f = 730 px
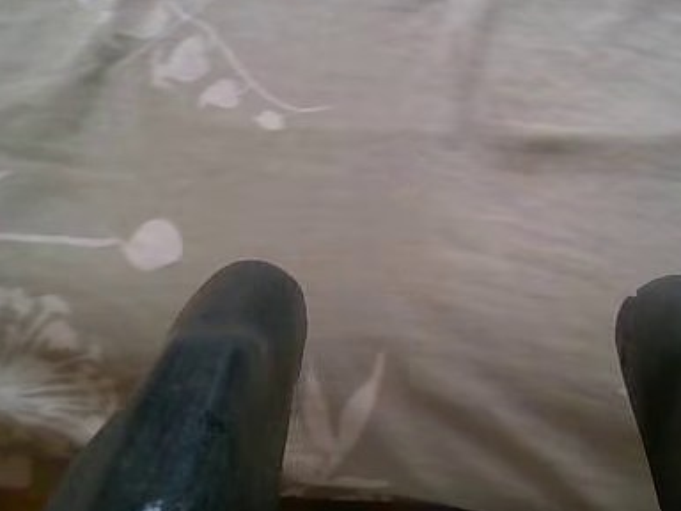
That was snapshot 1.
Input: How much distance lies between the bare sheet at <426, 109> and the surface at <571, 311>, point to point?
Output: roughly 10.1 centimetres
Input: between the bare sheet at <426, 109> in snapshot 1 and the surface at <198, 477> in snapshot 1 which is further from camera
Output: the bare sheet at <426, 109> in snapshot 1
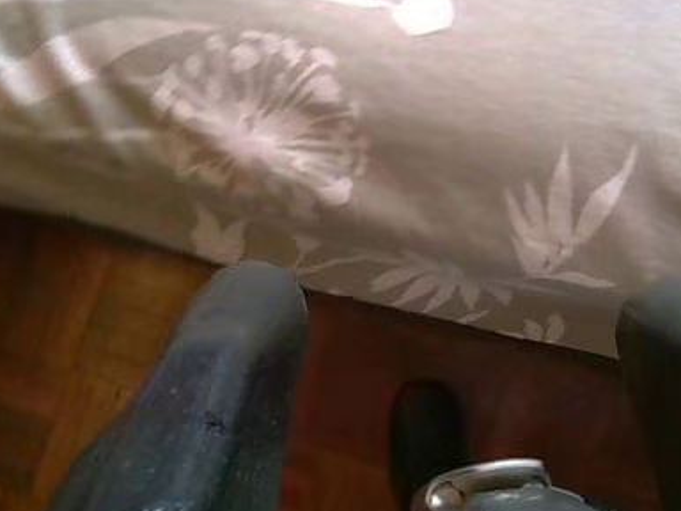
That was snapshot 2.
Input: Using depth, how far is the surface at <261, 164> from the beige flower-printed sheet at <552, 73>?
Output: roughly 12.0 centimetres
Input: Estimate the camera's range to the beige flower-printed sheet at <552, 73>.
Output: roughly 26.5 centimetres
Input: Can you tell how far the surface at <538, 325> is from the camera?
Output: roughly 33.4 centimetres
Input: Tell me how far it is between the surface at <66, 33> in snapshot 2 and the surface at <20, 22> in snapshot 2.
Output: roughly 2.0 centimetres
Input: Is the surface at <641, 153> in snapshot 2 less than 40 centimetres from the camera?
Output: yep
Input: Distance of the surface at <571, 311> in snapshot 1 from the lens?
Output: roughly 27.3 centimetres
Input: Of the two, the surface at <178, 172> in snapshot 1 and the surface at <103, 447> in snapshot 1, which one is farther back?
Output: the surface at <178, 172> in snapshot 1
